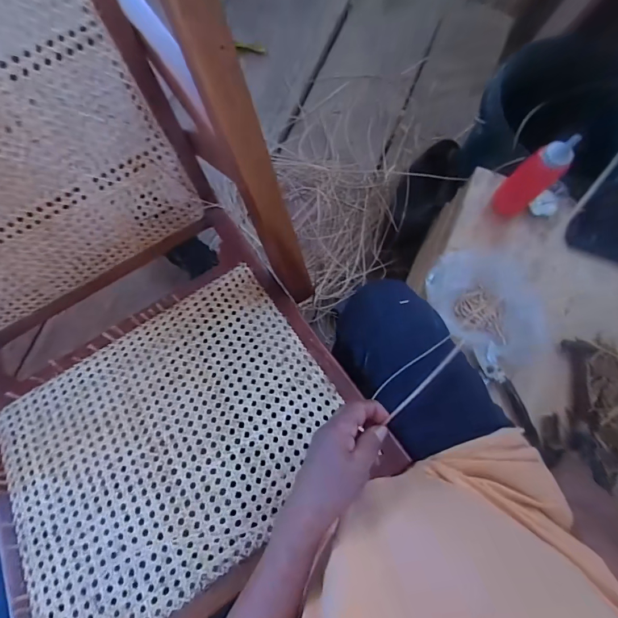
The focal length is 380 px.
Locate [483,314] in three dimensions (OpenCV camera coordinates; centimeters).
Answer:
(27.6, 0.9, 59.5)

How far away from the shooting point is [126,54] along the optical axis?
48.2 centimetres

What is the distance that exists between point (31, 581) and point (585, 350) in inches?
32.62

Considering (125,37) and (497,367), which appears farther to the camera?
(497,367)

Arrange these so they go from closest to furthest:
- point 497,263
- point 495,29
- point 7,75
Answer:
1. point 7,75
2. point 497,263
3. point 495,29

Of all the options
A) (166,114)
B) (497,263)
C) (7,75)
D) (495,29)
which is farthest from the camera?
(495,29)

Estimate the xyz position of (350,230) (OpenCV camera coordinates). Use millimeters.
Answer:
(97, -184, 881)

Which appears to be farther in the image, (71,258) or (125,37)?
(71,258)

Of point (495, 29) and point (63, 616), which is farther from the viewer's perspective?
point (495, 29)

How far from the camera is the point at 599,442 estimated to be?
561mm

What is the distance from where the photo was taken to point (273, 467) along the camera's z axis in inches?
19.35

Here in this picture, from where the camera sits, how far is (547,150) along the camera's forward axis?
492 mm

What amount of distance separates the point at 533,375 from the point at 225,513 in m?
0.510

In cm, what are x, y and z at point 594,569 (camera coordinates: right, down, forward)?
(26.3, 24.0, 34.7)

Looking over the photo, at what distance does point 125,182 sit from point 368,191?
1.706 feet

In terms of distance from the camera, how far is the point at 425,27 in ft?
3.215

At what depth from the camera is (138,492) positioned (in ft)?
1.641

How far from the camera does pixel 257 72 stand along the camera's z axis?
96.8 cm

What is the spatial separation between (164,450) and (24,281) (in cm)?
37.3

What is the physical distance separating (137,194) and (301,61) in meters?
0.627

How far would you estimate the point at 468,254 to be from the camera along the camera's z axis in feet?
2.017

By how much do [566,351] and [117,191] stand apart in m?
0.744

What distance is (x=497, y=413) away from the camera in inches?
19.53
